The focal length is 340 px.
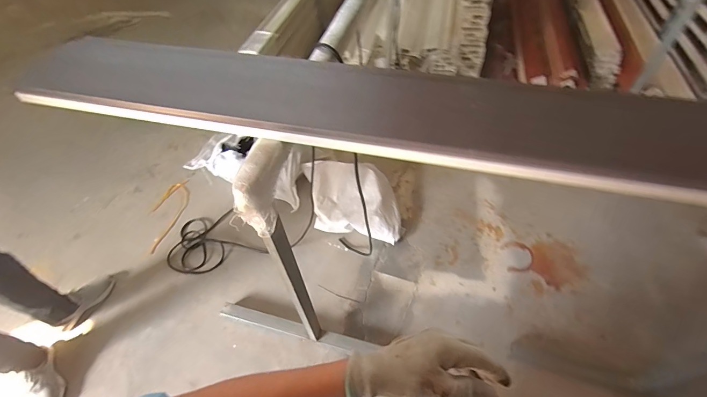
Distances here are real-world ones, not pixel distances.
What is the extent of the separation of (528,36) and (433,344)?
232.4 cm

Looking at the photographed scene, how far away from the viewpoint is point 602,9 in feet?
6.026

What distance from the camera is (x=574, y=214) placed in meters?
1.590

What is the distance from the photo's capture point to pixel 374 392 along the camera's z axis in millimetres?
327

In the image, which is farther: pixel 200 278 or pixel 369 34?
pixel 369 34

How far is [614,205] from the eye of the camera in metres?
1.639

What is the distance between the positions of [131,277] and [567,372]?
6.036ft

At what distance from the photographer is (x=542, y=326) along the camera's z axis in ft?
4.402

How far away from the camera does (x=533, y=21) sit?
2.111 metres

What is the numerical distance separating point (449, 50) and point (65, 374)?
2.131 metres

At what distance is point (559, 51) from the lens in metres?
1.939

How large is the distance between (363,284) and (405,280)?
0.599ft

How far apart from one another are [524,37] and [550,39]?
162 millimetres

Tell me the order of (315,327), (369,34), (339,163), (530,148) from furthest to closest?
(369,34) → (339,163) → (315,327) → (530,148)

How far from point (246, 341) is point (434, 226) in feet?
3.153

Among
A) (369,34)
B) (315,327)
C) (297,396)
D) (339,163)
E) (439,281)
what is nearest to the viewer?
(297,396)

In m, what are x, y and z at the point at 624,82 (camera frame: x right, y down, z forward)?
(1.343, -0.576, 1.690)

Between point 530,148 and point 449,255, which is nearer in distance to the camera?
point 530,148

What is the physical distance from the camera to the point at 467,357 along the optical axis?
346 mm

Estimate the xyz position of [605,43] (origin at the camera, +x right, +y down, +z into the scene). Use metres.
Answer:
(1.283, -0.788, 1.734)

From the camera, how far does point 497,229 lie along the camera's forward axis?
5.199 ft

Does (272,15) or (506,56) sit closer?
(272,15)

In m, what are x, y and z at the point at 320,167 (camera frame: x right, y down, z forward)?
(-0.156, -0.151, 1.641)
